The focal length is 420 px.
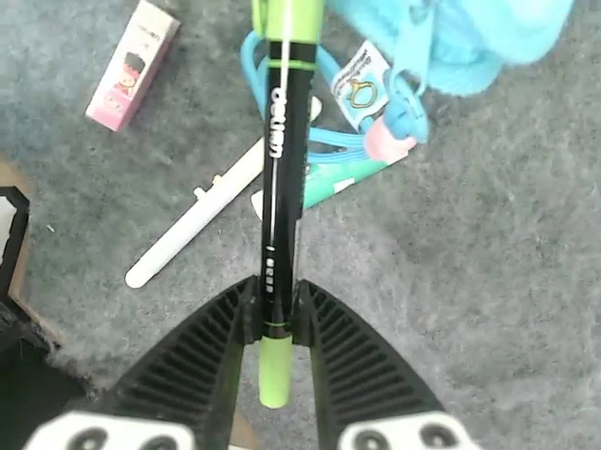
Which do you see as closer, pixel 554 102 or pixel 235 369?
pixel 235 369

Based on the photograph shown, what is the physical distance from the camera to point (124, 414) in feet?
0.258

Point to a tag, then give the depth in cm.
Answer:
(362,89), 21.2 cm

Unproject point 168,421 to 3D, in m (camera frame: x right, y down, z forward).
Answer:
(-0.026, 0.036, 0.078)

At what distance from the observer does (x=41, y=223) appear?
0.228 metres

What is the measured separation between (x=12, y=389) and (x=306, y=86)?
0.801ft

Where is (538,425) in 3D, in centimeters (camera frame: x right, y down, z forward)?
(14.9, 13.1, 27.7)

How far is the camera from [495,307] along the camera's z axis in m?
0.251

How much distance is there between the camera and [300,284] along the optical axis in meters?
0.129

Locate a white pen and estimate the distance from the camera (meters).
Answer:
(202,220), 0.222 meters

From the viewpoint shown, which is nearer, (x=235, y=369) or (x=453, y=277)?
(x=235, y=369)

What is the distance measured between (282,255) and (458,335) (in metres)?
0.178

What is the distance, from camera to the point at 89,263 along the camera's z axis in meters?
0.236

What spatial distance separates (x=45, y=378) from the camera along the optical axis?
245 millimetres

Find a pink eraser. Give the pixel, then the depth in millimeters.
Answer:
(131, 64), 192 millimeters

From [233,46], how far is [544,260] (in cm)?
20.4

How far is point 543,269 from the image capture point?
244 millimetres

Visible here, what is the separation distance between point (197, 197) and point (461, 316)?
0.167 meters

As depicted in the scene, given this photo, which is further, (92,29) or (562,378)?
(562,378)

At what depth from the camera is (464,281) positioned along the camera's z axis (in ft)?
0.804
